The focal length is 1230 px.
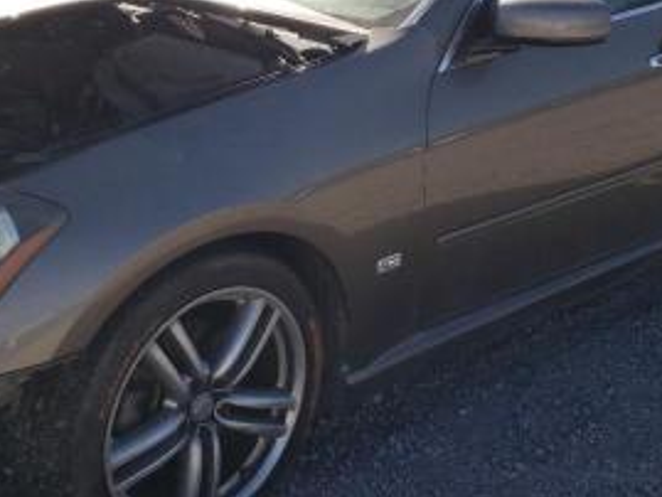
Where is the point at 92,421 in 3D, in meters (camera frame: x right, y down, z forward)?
(-0.52, 0.38, 2.70)

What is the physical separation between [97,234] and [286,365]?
74 cm

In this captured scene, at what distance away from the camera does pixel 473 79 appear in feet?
10.8

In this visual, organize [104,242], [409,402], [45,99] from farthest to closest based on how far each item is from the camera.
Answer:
1. [409,402]
2. [45,99]
3. [104,242]

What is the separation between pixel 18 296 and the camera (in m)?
2.51

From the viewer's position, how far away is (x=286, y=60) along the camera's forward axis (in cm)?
307

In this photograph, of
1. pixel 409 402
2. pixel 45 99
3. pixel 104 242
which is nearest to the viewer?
pixel 104 242

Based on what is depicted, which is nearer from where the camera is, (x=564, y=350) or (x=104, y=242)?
(x=104, y=242)

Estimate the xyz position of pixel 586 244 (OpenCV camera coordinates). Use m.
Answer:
(0.80, -0.01, 3.84)

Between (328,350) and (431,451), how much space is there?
1.77ft

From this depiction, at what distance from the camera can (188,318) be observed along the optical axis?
2945mm

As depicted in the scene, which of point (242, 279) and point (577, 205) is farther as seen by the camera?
point (577, 205)

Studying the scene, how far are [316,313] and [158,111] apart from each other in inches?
25.5

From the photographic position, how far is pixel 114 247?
2.61 m

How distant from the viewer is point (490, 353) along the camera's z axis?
410 centimetres

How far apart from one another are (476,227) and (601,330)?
1113mm

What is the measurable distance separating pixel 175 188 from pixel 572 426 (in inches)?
63.0

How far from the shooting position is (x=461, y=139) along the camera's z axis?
3.28 metres

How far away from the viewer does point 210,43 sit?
3123 mm

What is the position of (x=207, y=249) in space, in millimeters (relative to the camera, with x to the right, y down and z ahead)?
(-282, 2, 2823)

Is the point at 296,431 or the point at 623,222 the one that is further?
the point at 623,222

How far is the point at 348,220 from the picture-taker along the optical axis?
305 centimetres

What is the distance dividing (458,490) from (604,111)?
1221 mm
